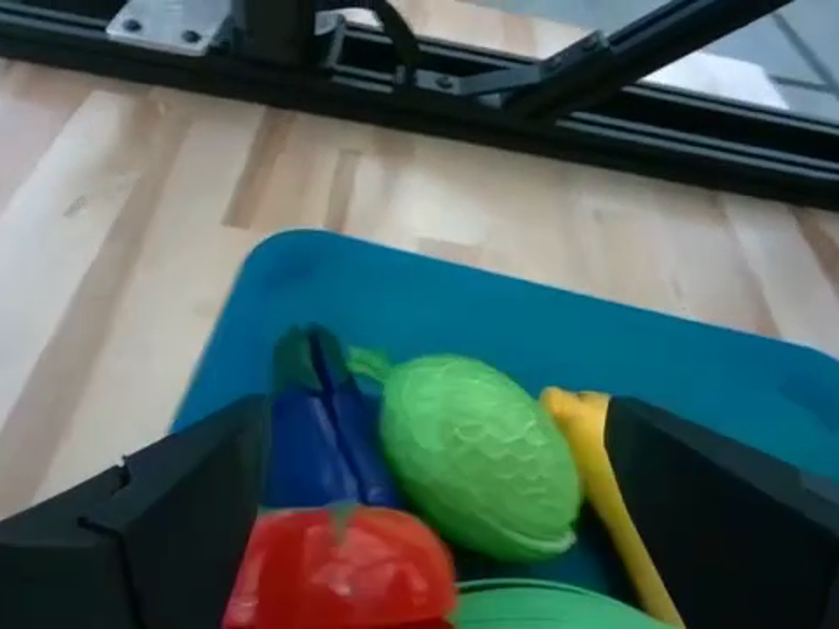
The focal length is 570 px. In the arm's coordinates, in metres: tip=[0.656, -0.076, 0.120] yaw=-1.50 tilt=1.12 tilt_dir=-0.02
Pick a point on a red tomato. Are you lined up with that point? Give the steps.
Red tomato: at (341, 563)
Spot straight below the gripper: (401, 510)
Error right in the picture ≈ -0.014 m
Error up in the picture ≈ -0.015 m
Picture right, in the arm's axes = (cos(yaw), sin(yaw)) = (cos(-1.50), sin(-1.50)) = (0.071, -0.997)
Picture up, in the arm's axes = (-sin(yaw), cos(yaw)) = (0.997, 0.071)
Move = error right · picture right + error up · picture up = -0.014 · (0.071, -0.997) + (-0.015) · (0.997, 0.071) = (-0.016, 0.013) m
Target = tip + move = (0.656, -0.076) + (-0.016, 0.013) = (0.640, -0.063) m
Length of the move = √((-0.016)² + 0.013²) = 0.021 m
Lined up (within 0.02 m)? 0.021 ≥ 0.02, so no
